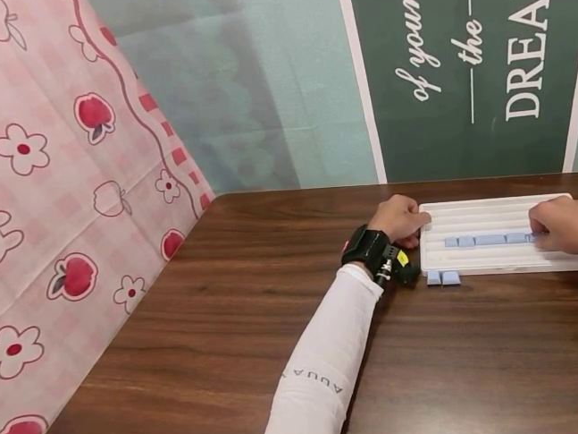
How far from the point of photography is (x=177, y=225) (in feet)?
2.54

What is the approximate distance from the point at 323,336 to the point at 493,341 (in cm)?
19.3

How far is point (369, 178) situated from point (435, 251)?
243 millimetres

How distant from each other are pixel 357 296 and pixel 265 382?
154 mm

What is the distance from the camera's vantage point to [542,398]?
37.2 centimetres

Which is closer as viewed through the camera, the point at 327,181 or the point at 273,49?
the point at 273,49

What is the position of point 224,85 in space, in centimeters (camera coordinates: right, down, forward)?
(-10.1, -23.5, 68.3)

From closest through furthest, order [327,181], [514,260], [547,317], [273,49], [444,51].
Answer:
[547,317] < [514,260] < [444,51] < [273,49] < [327,181]

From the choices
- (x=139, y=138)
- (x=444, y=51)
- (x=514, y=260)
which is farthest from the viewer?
(x=139, y=138)

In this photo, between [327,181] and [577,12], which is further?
[327,181]

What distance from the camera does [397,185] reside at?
73.7 centimetres

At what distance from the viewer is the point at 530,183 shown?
2.107ft

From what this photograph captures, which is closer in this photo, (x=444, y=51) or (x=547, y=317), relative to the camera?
(x=547, y=317)

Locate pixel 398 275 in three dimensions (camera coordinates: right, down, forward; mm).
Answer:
(145, 85, 529)

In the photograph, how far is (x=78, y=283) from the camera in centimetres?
59.1

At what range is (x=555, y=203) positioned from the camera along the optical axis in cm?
44.9

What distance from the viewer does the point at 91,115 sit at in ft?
2.04

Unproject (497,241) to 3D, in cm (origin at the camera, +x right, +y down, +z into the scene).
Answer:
(28.8, 3.7, 53.3)

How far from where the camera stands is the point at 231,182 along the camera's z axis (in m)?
0.84

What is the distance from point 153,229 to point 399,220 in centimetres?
40.5

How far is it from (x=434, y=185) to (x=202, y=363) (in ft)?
1.57

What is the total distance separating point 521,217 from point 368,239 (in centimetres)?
25.0

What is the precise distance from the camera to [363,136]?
691 mm
